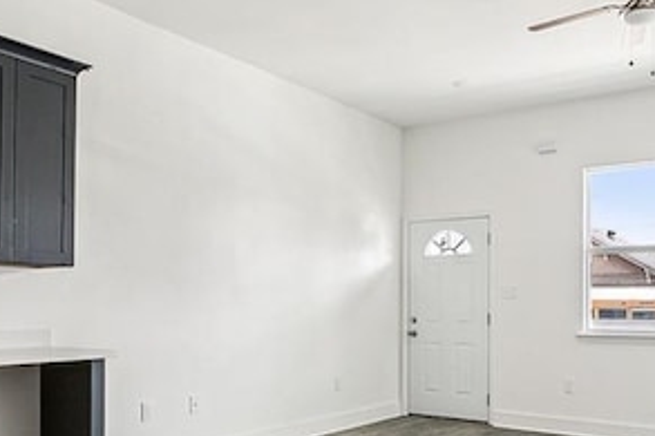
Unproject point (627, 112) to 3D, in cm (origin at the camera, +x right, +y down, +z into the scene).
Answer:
(267, -91, 612)

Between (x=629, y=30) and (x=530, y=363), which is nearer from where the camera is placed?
(x=629, y=30)

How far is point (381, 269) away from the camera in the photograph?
7091mm

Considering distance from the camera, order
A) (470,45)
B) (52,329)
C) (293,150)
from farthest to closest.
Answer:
1. (293,150)
2. (470,45)
3. (52,329)

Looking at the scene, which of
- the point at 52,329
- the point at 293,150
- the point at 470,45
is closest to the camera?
the point at 52,329

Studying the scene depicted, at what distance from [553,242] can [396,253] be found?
1706mm

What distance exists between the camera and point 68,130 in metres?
4.04

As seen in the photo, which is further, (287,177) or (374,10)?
(287,177)

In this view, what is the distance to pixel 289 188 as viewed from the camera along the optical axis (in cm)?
604

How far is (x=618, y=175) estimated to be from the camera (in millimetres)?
6181

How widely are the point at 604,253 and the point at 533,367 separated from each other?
1251mm

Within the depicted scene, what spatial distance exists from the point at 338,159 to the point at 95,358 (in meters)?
3.55

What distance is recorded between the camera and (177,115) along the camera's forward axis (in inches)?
199

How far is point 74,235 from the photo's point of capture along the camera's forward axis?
4216mm

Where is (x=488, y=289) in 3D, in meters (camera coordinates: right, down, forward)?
(1.62, 0.73, 6.72)

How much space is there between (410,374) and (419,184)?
2.05 metres

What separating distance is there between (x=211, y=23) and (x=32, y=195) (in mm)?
1778

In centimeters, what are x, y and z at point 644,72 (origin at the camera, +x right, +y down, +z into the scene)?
(260, -116, 565)

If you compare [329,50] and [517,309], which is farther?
[517,309]

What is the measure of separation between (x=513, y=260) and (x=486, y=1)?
9.48 feet

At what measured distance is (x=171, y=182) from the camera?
4.94 m

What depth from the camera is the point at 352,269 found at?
668cm

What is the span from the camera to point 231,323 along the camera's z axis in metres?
5.30
